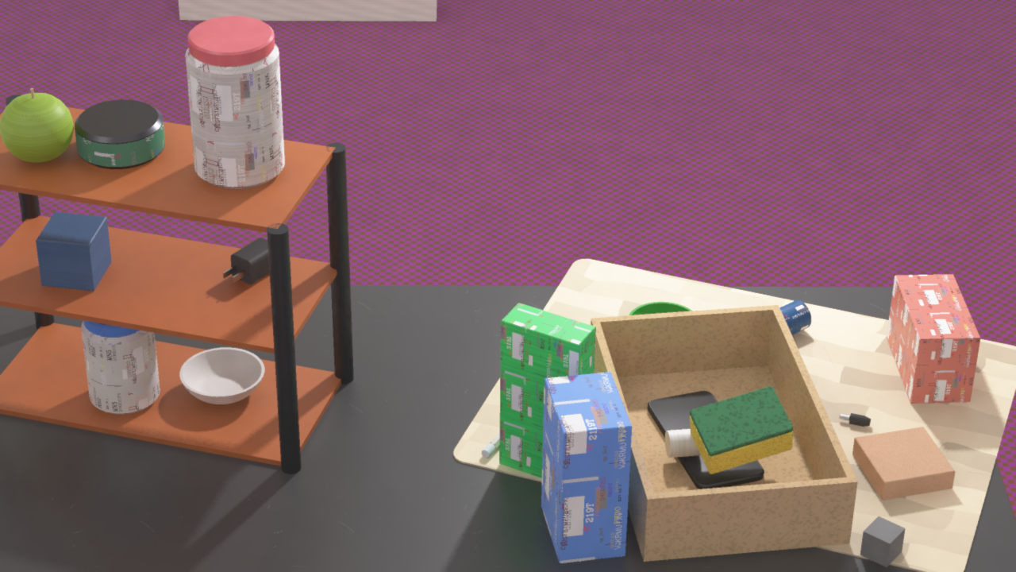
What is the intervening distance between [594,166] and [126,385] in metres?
2.236

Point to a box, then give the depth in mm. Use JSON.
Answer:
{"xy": [525, 372], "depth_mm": 2031}

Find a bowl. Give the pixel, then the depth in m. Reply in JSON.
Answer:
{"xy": [222, 375], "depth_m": 2.216}

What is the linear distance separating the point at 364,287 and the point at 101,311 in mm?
385

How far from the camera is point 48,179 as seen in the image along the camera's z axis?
2021 mm

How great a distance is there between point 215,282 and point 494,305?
0.361m

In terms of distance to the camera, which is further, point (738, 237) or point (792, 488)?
point (738, 237)

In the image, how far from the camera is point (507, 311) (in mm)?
2342

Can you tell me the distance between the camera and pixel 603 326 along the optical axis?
7.194 feet

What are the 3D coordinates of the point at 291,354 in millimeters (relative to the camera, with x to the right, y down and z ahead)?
(-207, 66, 2020)

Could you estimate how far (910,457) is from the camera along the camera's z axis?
2089 millimetres

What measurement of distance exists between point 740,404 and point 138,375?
606 millimetres

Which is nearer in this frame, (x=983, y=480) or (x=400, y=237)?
(x=983, y=480)

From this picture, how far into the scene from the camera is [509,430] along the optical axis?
2.080 m

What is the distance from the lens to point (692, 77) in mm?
4605

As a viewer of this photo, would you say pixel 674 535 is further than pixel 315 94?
No

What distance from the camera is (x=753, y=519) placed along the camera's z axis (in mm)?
1978

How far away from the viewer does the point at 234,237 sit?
4.031 meters

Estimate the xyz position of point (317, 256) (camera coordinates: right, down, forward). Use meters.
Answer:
(-0.360, -0.056, 3.980)
